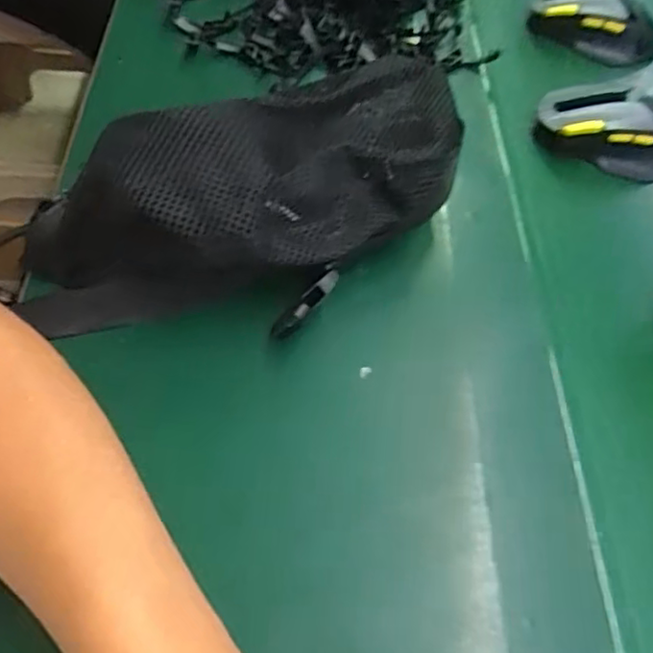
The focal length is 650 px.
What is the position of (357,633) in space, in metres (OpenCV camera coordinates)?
(0.014, 0.133, 0.286)

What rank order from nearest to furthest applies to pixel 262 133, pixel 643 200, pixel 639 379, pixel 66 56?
pixel 262 133 → pixel 639 379 → pixel 643 200 → pixel 66 56

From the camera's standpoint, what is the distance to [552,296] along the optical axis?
1.377 ft

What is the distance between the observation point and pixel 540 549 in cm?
30.6

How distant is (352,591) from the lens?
0.965 ft

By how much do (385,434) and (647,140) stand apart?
11.74 inches

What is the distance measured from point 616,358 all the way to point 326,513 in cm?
21.5

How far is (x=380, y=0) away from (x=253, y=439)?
1.264 feet

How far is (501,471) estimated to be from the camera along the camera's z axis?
326 mm

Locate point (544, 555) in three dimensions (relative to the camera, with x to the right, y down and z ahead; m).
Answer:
(0.102, 0.107, 0.305)

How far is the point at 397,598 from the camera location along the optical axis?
293mm

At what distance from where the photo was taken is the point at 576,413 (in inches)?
15.69

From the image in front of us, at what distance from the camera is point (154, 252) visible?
0.34 meters

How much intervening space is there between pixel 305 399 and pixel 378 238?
0.10m

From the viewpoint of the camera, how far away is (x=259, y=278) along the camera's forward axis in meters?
0.35

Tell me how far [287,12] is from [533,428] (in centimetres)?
37.5

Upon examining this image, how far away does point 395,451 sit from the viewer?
331 millimetres

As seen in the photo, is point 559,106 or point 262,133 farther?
point 559,106

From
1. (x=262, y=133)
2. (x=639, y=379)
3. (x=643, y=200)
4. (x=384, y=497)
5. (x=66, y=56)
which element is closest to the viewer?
(x=384, y=497)

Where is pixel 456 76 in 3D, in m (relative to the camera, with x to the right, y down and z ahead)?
(0.102, -0.196, 0.504)

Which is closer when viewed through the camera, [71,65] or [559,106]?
[559,106]

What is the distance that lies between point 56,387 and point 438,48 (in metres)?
0.40

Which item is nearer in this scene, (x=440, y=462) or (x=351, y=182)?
(x=440, y=462)
